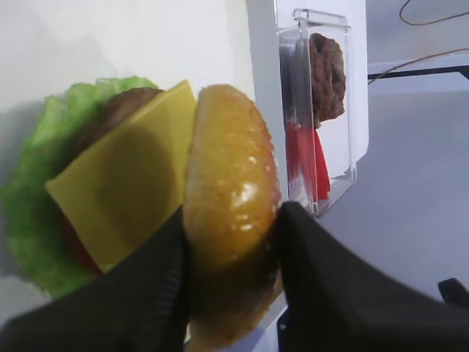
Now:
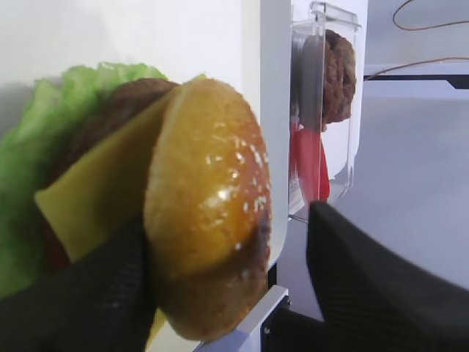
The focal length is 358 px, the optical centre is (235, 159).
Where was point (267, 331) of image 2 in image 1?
[283, 327]
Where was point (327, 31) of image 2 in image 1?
[314, 35]
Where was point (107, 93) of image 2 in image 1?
[104, 103]
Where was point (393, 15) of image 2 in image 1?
[399, 11]
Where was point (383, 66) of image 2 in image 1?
[394, 63]
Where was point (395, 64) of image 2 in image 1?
[406, 60]
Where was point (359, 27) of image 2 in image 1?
[349, 28]
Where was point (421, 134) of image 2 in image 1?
[440, 128]
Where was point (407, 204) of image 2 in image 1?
[431, 200]
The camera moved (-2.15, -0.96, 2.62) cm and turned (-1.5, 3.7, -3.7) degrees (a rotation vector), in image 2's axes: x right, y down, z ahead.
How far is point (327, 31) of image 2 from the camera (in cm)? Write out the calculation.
In image 1: (314, 35)
Lens distortion: small
Without the rotation = (314, 35) rotated by (1.5, -3.7, 3.7) degrees = (299, 31)
Shift in x = 299 − 327 = -28 px
Pixels from centre = 299 − 235 = 64 px
Depth = (focal length × move right − pixels from centre × move ahead) ÷ shift = (358 × (-2.15) − 64 × 2.62) ÷ (-28) = (-769.7 − 167.68) ÷ (-28) = -937.38 ÷ (-28) = 33.5 cm
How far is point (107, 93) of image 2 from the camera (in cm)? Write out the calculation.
In image 1: (104, 103)
Lens distortion: small
Without the rotation = (104, 103) rotated by (1.5, -3.7, 3.7) degrees = (81, 82)
Shift in x = 81 − 107 = -26 px
Pixels from centre = 81 − 235 = -154 px
Depth = (focal length × move right − pixels from centre × move ahead) ÷ shift = (358 × (-2.15) − (-154) × 2.62) ÷ (-26) = (-769.7 − (-403.48)) ÷ (-26) = -366.22 ÷ (-26) = 14.1 cm
